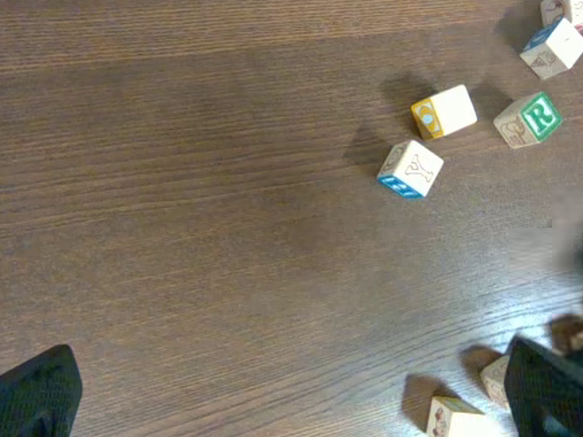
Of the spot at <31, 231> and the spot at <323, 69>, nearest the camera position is the spot at <31, 231>.
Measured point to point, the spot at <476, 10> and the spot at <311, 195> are 8.4 inches apart.
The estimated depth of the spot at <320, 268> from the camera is 12.8 inches.
